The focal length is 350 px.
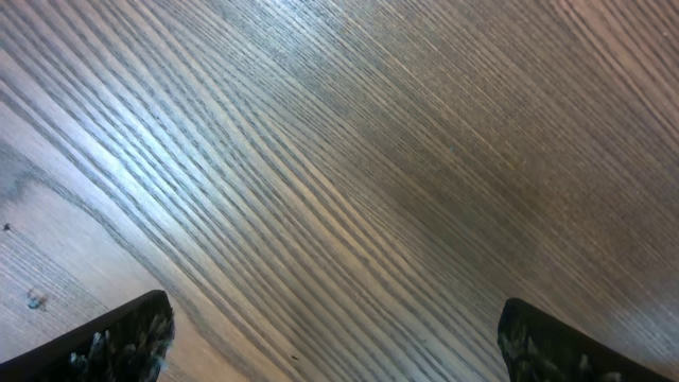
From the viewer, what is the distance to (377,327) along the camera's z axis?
0.187 m

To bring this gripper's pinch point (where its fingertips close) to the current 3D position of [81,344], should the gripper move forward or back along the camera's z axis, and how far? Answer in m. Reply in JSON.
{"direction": "back", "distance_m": 0.032}

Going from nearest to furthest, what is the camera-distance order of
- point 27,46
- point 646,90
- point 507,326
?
point 507,326 → point 646,90 → point 27,46

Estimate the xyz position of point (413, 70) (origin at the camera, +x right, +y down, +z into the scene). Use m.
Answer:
(0.033, -0.054, 0.154)

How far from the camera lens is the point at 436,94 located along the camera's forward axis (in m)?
0.156

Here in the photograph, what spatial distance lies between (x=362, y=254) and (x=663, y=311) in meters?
0.152

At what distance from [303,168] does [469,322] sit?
0.118 metres

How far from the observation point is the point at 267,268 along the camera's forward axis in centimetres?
18.5

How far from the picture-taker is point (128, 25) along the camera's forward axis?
0.532 ft

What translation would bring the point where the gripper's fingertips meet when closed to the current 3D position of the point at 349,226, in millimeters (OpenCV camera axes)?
(6, -16, 79)

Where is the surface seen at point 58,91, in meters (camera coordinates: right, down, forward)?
(-0.143, -0.051, 0.173)

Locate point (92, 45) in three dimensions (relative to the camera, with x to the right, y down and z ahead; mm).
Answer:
(-121, -72, 166)

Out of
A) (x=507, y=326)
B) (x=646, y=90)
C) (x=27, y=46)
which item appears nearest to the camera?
(x=507, y=326)

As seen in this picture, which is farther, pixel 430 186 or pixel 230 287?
pixel 230 287

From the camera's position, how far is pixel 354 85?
15.8cm

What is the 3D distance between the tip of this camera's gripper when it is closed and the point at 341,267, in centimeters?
8.6

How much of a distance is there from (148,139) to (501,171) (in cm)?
17.5

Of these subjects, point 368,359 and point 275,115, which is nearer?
point 275,115

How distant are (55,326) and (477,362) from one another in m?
0.252

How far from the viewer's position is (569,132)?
0.504 ft

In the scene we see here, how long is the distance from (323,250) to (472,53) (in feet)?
0.384

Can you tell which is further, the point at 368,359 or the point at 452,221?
the point at 368,359

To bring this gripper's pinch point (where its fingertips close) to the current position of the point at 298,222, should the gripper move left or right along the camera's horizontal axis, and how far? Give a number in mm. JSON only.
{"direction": "left", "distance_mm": 20}

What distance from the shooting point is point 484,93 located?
153 mm

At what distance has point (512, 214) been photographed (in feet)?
0.541

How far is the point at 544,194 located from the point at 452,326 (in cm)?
8.2

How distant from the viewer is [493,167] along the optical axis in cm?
16.0
